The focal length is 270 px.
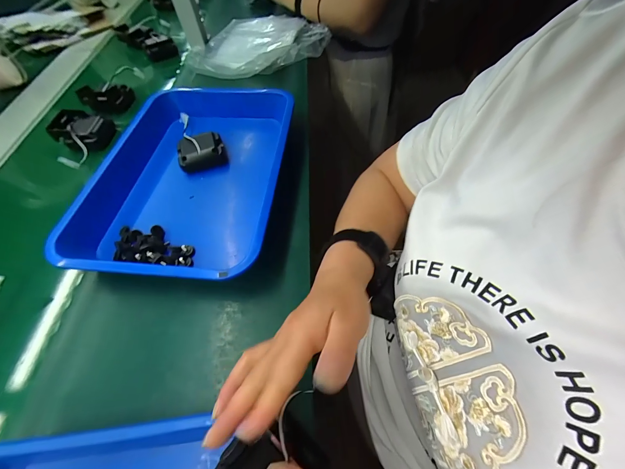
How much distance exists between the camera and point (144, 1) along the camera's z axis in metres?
0.883

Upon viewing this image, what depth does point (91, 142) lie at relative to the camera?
1.562ft

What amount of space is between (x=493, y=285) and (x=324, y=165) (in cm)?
100.4

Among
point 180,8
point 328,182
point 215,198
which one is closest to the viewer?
point 215,198

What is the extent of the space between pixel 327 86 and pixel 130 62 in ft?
1.882

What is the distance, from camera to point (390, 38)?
83.1cm

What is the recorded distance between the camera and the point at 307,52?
641mm

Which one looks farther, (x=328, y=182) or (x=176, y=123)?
(x=328, y=182)

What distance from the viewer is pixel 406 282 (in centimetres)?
24.5

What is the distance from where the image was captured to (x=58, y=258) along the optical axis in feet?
1.032

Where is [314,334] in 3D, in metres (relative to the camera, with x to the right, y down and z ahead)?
(0.001, 0.071, 0.193)

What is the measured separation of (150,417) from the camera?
26.7cm

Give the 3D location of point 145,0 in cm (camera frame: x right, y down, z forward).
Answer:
(-54.1, -75.9, 87.6)

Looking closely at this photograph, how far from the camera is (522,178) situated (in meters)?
0.187

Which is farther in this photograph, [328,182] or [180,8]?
[328,182]

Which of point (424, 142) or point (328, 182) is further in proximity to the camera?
point (328, 182)

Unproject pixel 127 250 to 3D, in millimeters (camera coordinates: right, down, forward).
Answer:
(-241, 21, 353)

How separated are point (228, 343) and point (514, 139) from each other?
320 millimetres

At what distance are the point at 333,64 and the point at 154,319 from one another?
77.3 cm

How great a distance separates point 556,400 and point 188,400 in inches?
11.76

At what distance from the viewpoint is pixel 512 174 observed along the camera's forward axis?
193 millimetres

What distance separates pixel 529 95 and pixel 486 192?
0.224 ft

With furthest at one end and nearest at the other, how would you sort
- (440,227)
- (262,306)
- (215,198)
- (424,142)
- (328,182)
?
(328,182) > (215,198) > (262,306) > (424,142) > (440,227)
